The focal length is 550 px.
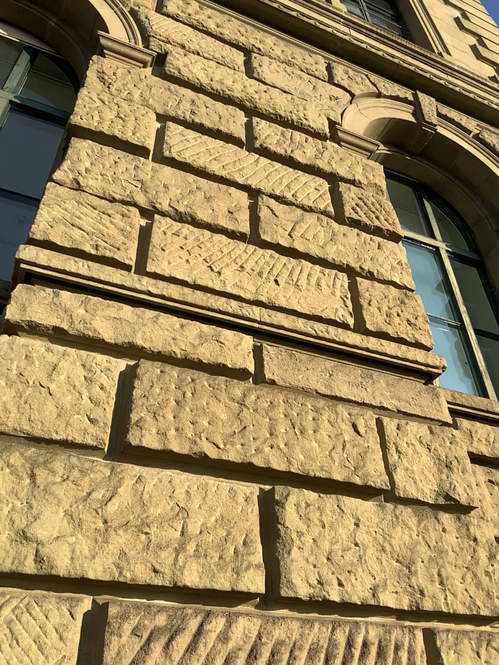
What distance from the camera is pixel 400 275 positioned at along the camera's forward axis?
368 centimetres

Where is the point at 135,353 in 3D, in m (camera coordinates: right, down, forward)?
(-0.52, 0.13, 2.53)

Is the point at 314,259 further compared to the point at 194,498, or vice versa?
the point at 314,259

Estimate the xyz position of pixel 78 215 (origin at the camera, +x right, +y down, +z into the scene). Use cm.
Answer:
(-88, -57, 286)

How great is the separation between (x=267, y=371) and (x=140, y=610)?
130 centimetres

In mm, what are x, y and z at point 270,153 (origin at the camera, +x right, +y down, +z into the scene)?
(160, -1261, 4043)

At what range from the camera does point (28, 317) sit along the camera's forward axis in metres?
2.41

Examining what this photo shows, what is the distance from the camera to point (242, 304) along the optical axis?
298 cm

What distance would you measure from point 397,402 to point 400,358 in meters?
0.30

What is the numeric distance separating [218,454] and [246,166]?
7.27 ft

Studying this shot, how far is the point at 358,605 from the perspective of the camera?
2232 mm

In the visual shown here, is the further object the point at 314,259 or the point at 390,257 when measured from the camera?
the point at 390,257

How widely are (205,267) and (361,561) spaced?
65.2 inches

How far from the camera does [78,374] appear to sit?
235 centimetres

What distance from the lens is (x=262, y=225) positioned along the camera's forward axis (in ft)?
11.4

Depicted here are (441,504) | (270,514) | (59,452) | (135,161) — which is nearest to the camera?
(59,452)

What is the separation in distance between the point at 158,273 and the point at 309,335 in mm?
883

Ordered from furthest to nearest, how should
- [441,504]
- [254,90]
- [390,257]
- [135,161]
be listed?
[254,90] → [390,257] → [135,161] → [441,504]

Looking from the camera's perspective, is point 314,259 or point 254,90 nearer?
point 314,259

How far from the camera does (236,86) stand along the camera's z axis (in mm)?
4480

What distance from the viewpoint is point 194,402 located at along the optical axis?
2439mm

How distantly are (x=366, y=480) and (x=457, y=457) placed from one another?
2.09ft

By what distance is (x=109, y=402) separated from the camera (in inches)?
91.2
